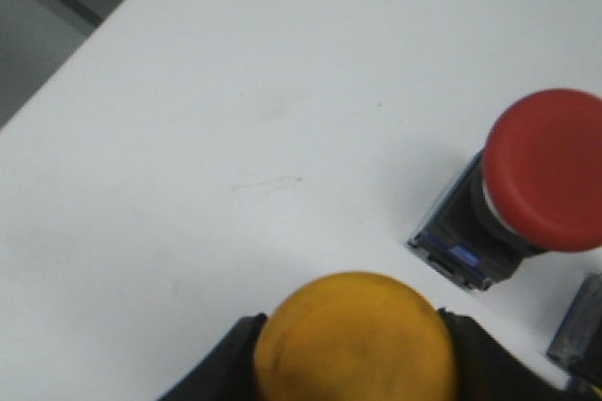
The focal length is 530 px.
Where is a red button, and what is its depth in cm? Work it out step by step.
Location: (564, 161)
Endpoints: (564, 90), (564, 250)
Apparent span = 250 − 90 = 160 px
Physical span ≈ 3.8 cm
Depth = focal length × physical span / apparent span = 530 × 3.8 / 160 = 12.6 cm
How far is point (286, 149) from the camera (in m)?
0.194
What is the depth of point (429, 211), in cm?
18.7
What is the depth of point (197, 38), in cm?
19.8
